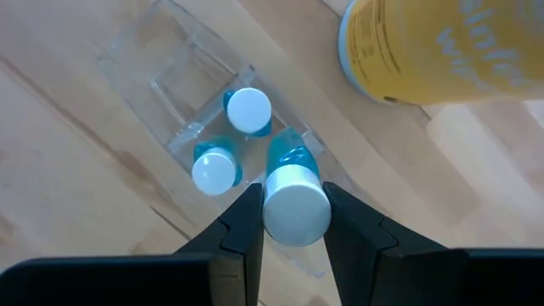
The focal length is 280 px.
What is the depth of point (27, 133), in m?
0.22
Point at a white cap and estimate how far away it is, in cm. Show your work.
Pixel: (297, 205)
Endpoints: (263, 205), (330, 205)
Apparent size = 330 - 263 = 67 px
True size: about 2.2 cm
Depth = focal length * true size / apparent size = 280 * 2.2 / 67 = 9.2 cm
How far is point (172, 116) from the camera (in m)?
0.23
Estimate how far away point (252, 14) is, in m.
0.22
